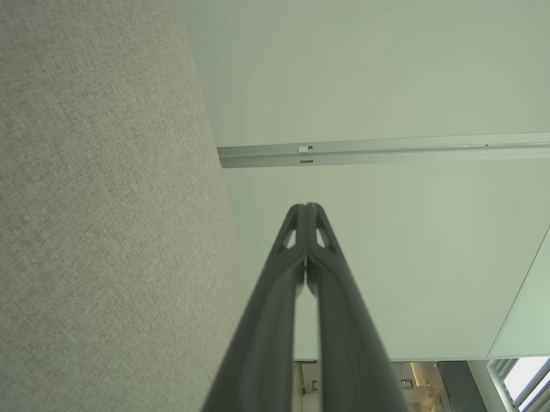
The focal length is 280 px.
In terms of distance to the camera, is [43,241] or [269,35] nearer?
[43,241]

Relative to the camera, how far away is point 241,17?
1.997 ft

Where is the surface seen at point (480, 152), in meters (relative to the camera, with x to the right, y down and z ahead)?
(0.569, -0.148, 0.708)

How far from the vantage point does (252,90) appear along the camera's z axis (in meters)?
0.689

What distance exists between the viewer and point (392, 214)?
2.767 ft

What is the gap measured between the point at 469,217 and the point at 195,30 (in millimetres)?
928

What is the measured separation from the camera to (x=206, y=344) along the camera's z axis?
0.349m

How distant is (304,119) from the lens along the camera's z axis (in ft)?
2.337

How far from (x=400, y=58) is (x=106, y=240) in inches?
27.36

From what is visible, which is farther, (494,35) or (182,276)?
(494,35)

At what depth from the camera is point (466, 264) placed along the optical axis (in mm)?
908

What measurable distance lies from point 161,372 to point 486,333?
4.363ft

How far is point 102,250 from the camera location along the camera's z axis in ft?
0.644

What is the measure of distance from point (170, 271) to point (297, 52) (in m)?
0.575

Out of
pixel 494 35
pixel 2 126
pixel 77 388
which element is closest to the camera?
pixel 2 126

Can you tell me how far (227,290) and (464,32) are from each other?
0.741 m

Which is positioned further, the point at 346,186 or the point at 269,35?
the point at 346,186

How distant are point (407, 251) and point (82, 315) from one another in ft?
3.042

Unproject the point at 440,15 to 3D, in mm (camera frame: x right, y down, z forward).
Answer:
(368, -428, 561)

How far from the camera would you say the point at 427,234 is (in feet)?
2.837

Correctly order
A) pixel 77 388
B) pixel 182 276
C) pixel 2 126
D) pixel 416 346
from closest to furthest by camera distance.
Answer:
pixel 2 126, pixel 77 388, pixel 182 276, pixel 416 346

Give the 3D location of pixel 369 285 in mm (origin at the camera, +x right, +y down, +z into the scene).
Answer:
(347, 290, 999)

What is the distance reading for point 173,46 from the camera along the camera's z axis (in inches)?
11.87
